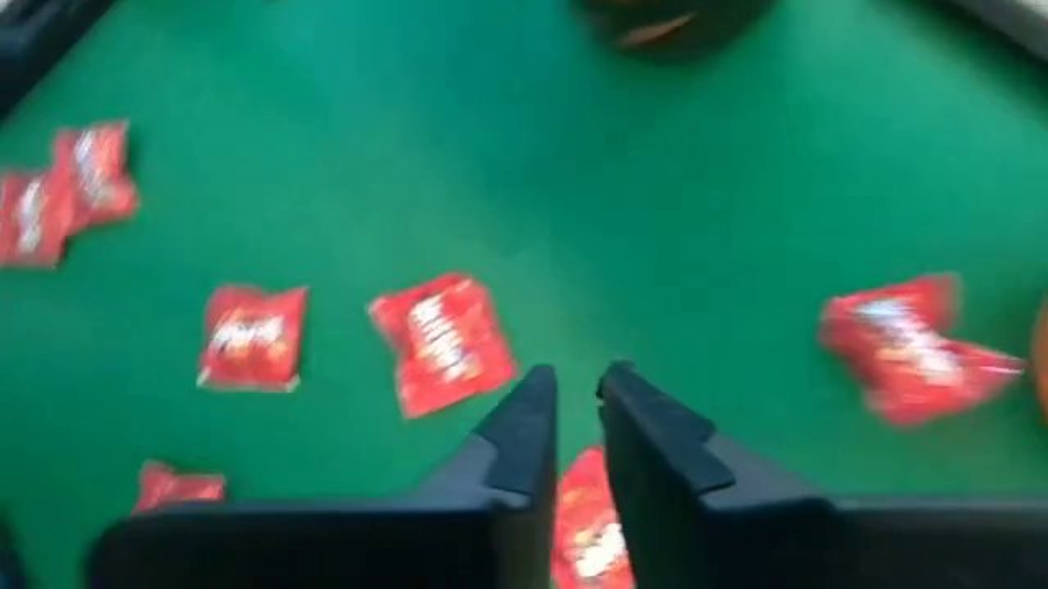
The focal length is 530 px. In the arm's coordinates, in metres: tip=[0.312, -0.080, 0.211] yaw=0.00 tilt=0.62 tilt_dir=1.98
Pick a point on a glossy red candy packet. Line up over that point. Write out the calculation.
Glossy red candy packet: at (169, 488)
Where the gripper would land: (650, 396)
Error right in the image ≈ -0.333 m
Error up in the image ≈ -0.065 m
Image right, in the arm's axes = (cos(yaw), sin(yaw)) = (cos(0.00), sin(0.00)) = (1.000, 0.000)
Image up, in the arm's axes = (-sin(yaw), cos(yaw)) = (0.000, 1.000)
Move = error right × image right + error up × image up = -0.333 × (1.000, 0.000) + (-0.065) × (0.000, 1.000) = (-0.333, -0.065) m
New position = tip + move = (0.312, -0.080) + (-0.333, -0.065) = (-0.021, -0.145) m
Length of the move = √((-0.333)² + (-0.065)²) = 0.339 m
Already lined up (within 0.02 m)? 0.339 ≥ 0.02, so no
